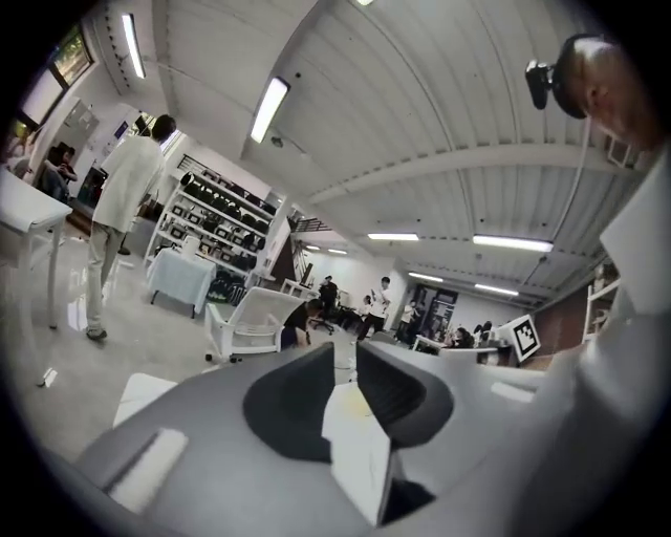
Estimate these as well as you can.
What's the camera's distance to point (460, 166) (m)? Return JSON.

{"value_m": 1.28}

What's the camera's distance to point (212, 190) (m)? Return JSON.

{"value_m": 2.44}

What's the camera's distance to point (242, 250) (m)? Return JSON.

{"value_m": 2.80}

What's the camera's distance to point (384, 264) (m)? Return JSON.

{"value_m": 5.19}

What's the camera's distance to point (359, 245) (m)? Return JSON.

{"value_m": 5.22}

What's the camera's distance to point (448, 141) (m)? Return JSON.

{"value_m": 1.22}

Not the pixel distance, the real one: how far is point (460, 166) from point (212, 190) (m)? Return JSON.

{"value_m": 4.03}

